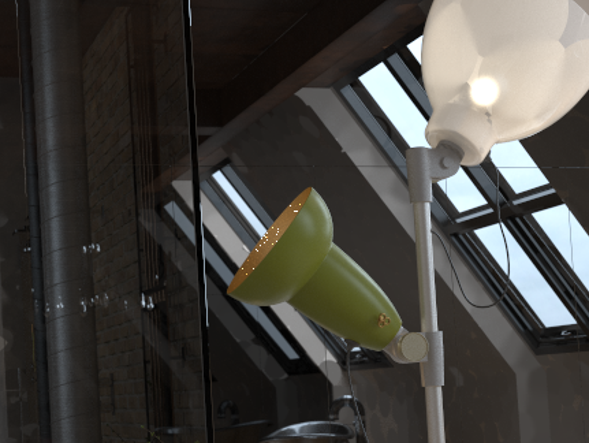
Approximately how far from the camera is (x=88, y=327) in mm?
2093

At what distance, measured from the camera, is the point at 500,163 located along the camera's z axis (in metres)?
5.89

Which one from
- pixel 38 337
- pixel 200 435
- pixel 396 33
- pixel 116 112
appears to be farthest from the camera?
pixel 396 33

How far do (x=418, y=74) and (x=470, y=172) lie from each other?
20.7 inches

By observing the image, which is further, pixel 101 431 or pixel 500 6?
pixel 101 431

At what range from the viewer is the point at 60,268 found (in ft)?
7.70

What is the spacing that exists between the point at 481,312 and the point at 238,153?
1.38 meters

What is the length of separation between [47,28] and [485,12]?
3.51 feet

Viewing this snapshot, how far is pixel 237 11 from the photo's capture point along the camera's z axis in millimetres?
5533

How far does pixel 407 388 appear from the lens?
555 centimetres

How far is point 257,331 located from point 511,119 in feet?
12.2

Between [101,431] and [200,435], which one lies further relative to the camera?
[101,431]

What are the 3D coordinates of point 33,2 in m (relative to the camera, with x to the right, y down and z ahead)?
(-0.55, -0.46, 2.59)

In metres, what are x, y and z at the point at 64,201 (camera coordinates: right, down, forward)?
(-0.43, -0.04, 2.28)

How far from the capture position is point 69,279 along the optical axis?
2263 millimetres

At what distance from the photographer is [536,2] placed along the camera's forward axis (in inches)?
65.2

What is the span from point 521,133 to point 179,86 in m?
0.52

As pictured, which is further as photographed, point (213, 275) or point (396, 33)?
point (396, 33)

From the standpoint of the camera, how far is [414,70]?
19.0ft

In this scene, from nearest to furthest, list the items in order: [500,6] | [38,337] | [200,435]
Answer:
[200,435]
[500,6]
[38,337]

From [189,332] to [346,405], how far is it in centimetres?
405

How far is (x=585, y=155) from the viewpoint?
6.06 meters

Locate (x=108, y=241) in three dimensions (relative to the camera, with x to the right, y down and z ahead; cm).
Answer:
(-29, 3, 191)
